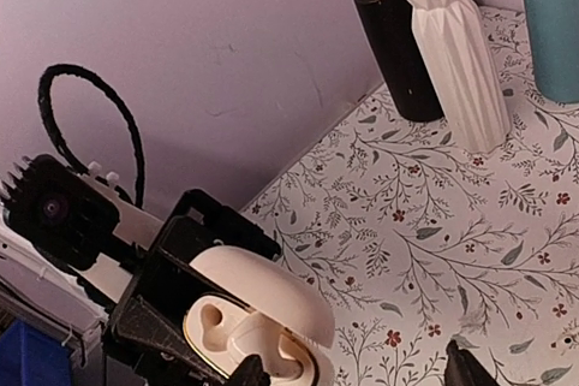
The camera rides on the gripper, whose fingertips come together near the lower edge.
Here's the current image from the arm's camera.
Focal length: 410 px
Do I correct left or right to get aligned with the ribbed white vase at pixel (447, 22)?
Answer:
Right
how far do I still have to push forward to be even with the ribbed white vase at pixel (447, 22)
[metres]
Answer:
0.36 metres
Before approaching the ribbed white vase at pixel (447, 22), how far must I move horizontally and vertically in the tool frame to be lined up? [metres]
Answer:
Right by 0.10 metres; up by 0.05 metres
